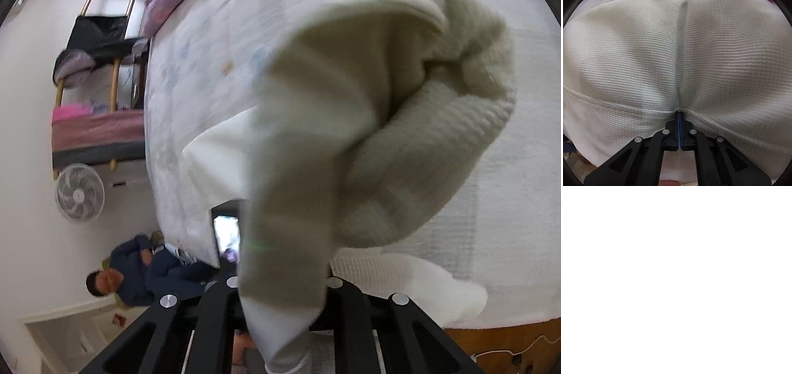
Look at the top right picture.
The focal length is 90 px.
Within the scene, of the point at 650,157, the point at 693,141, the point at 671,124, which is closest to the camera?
the point at 650,157

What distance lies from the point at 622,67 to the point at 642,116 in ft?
0.187

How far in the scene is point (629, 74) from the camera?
80 millimetres

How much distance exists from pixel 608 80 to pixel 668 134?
8.0 centimetres

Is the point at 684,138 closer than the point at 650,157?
No

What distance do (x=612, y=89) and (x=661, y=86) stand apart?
0.056m

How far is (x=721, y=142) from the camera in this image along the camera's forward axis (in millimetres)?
57

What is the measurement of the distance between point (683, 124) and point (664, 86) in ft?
0.153

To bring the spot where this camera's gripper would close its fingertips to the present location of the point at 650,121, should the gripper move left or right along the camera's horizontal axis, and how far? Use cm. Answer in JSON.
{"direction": "left", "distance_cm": 3.2}

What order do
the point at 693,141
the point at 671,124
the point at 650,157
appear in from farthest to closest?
the point at 671,124 > the point at 693,141 > the point at 650,157

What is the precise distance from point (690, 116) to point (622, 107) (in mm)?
79

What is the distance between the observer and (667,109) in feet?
0.345

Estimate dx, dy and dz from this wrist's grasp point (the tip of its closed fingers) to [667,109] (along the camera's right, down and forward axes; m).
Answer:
(-0.012, -0.014, -0.025)

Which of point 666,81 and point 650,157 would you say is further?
point 666,81

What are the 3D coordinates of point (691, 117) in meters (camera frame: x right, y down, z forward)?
(0.016, 0.028, 0.100)

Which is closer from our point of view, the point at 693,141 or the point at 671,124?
the point at 693,141

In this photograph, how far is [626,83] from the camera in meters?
0.079

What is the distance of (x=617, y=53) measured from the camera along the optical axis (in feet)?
0.237

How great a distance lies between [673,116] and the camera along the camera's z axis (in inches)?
4.40

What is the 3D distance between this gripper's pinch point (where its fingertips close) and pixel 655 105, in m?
0.046

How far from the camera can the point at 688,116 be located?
10.4 cm

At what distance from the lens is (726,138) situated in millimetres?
65

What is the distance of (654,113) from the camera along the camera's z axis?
0.316 ft

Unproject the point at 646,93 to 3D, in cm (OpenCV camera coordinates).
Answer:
(-3.3, 0.0, 9.0)

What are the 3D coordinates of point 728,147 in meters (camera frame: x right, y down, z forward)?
(0.040, 0.043, 0.051)

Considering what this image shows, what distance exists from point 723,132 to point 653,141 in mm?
61
